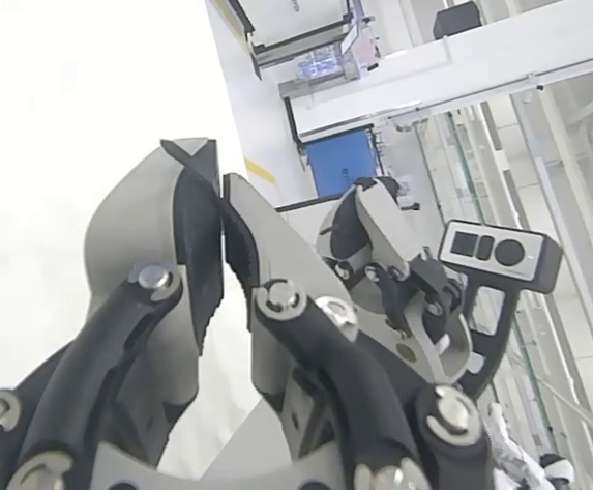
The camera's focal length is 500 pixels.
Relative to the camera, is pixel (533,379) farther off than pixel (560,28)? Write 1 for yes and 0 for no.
1

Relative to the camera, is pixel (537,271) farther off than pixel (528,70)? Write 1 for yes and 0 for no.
0

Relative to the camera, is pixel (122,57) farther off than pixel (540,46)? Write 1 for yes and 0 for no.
0

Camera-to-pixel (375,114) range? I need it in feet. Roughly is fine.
13

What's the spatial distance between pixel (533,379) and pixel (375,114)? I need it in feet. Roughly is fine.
11

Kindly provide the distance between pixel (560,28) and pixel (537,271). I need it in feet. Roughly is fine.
12

